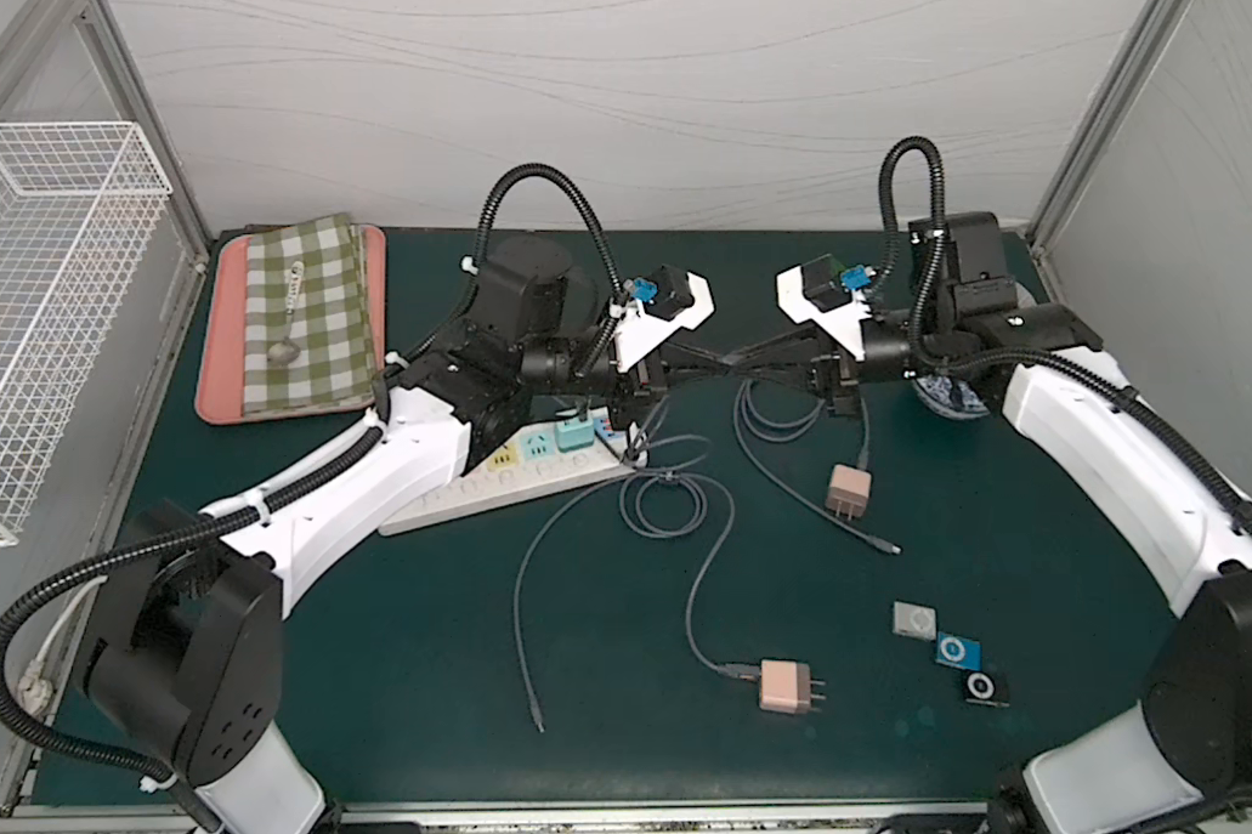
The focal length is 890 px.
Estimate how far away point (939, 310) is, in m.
0.664
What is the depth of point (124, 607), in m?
0.465
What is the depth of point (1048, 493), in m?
0.561
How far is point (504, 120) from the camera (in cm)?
117.4
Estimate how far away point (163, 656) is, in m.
0.470
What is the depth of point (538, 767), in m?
0.815
